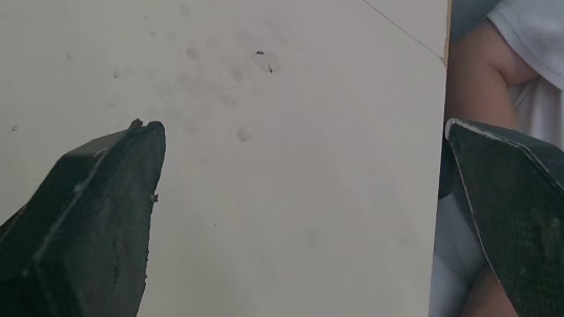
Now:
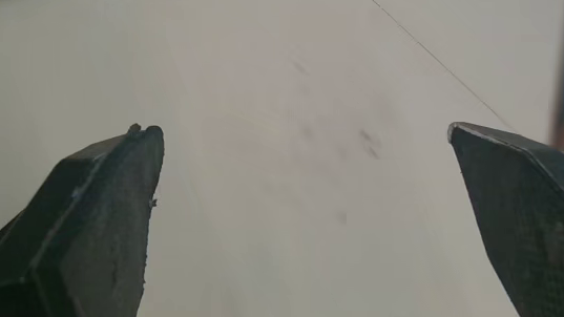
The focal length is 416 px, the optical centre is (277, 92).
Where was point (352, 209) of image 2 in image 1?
[259, 136]
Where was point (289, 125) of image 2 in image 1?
[179, 60]
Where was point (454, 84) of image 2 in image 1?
[354, 3]
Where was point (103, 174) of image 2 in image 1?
on the gripper
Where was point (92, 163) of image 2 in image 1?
on the gripper
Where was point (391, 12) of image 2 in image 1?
out of view
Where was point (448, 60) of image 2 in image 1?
out of view
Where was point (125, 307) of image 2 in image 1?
on the gripper
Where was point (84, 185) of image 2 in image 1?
on the gripper
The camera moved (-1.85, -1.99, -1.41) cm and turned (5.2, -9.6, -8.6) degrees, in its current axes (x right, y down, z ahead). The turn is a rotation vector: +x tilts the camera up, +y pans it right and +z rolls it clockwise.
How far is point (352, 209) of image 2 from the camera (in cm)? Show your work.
Match in image 1: (259, 136)
Lens distortion: small
Without the rotation = (259, 136) rotated by (-5.2, 9.6, 8.6) degrees = (320, 177)
Parallax in x = 320 - 352 = -32 px
Pixels from centre = 320 - 277 = 43 px
Depth = (focal length * move right - pixels from centre * move ahead) / parallax = (416 * (-1.85) - 43 * (-1.41)) / (-32) = (-769.6 - (-60.63)) / (-32) = -708.97 / (-32) = 22.2 cm
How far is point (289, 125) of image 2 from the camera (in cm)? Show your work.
Match in image 1: (179, 60)
Lens distortion: small
Without the rotation = (179, 60) rotated by (-5.2, 9.6, 8.6) degrees = (253, 89)
Parallax in x = 253 - 289 = -36 px
Pixels from centre = 253 - 277 = -24 px
Depth = (focal length * move right - pixels from centre * move ahead) / parallax = (416 * (-1.85) - (-24) * (-1.41)) / (-36) = (-769.6 - 33.84) / (-36) = -803.44 / (-36) = 22.3 cm
